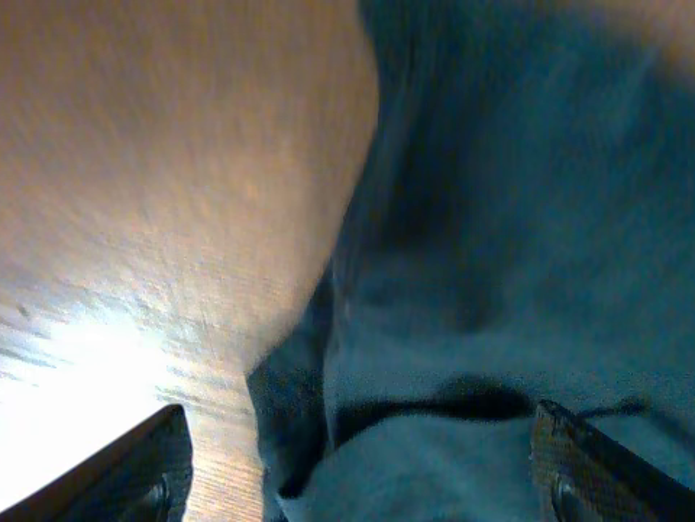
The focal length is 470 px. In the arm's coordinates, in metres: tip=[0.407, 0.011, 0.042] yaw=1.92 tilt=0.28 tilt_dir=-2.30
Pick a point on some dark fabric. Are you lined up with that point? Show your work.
Dark fabric: pixel (581, 255)
Going straight down, the gripper lands at: (385, 336)
Gap right in the image ≈ 0.056 m
Gap up in the image ≈ 0.026 m
Image right, in the arm's axes = (cos(yaw), sin(yaw)) = (cos(1.92), sin(1.92)) = (-0.342, 0.940)
Image up, in the arm's axes = (-sin(yaw), cos(yaw)) = (-0.940, -0.342)
Move = gap right × image right + gap up × image up = 0.056 × (-0.342, 0.940) + 0.026 × (-0.940, -0.342) = (-0.044, 0.044) m
New position = tip + move = (0.407, 0.011) + (-0.044, 0.044) = (0.363, 0.055) m
Distance to move = √((-0.044)² + 0.044²) = 0.062 m
Lined up (within 0.02 m)? 0.062 ≥ 0.02, so no
